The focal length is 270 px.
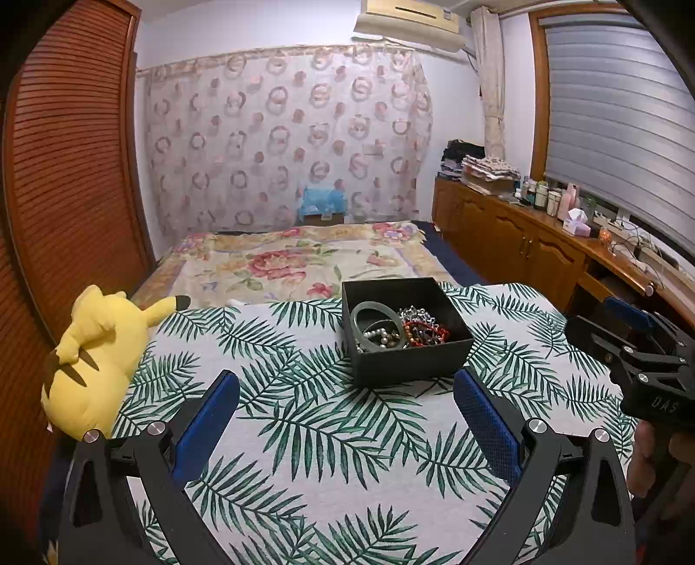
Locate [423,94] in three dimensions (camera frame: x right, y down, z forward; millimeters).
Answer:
(620, -1632, 1652)

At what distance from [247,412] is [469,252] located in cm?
191.9

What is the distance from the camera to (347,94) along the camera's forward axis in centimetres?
161.2

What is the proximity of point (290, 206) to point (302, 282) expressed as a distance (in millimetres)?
1253

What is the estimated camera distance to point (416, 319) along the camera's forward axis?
1.125ft

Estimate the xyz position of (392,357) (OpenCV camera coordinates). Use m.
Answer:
(0.044, 0.059, 0.251)

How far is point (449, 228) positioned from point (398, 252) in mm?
1033

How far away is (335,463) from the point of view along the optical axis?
20.5cm

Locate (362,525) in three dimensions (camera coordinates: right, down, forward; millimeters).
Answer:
(12, 184, 155)

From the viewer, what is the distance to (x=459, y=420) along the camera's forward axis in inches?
9.39

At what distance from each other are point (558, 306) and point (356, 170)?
1714 mm

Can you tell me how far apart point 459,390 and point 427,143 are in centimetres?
230.7

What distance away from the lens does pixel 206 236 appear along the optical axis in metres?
1.318

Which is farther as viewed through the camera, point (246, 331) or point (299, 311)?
point (299, 311)

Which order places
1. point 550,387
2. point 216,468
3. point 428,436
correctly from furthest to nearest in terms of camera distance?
point 550,387
point 428,436
point 216,468

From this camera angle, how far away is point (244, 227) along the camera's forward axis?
201.7cm

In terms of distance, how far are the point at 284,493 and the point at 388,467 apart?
0.094 m

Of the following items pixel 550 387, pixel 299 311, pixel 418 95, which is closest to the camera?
pixel 550 387

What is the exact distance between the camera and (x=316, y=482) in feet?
0.617

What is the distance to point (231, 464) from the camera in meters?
0.193

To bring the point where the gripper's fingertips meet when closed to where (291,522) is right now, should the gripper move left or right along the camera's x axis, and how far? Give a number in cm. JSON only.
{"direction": "left", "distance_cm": 4.5}

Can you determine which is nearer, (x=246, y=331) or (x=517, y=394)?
(x=517, y=394)

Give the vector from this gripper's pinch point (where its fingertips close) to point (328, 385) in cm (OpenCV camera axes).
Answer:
(-2.0, 6.3, 15.0)

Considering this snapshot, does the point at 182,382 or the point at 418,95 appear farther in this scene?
the point at 418,95

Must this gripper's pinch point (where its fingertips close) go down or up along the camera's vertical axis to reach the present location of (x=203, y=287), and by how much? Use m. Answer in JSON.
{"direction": "up", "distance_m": 0.066}

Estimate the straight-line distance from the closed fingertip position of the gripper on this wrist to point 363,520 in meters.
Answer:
0.150

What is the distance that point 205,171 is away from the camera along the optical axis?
1.696m
